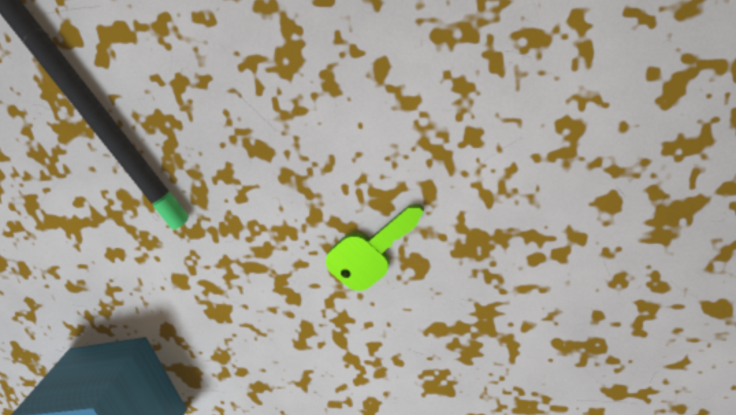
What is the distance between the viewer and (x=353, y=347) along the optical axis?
0.859 ft

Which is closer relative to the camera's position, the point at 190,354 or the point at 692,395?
the point at 692,395

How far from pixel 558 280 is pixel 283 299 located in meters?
0.10

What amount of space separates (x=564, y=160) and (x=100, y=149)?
164mm

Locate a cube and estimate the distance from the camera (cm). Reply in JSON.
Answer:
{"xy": [101, 408], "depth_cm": 24.9}

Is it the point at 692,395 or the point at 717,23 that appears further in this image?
the point at 692,395

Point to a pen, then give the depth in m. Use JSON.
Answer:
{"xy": [81, 96], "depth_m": 0.223}

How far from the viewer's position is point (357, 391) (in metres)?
0.27

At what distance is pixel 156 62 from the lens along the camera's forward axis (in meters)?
0.22

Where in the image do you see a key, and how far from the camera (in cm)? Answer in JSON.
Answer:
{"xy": [370, 251], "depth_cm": 23.4}

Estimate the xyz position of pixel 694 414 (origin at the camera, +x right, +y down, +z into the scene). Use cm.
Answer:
(12.1, 7.7, 24.6)

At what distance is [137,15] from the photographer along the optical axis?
213 millimetres

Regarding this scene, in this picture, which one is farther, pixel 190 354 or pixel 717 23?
pixel 190 354

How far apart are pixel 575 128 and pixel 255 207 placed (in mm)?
113

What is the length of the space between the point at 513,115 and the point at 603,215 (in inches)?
1.79

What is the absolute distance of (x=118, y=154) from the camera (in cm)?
23.0

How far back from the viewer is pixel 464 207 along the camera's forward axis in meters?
0.22

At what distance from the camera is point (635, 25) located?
0.19 metres

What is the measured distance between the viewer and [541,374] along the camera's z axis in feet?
0.82

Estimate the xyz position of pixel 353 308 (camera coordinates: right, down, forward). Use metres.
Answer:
(-0.006, 0.039, 0.253)
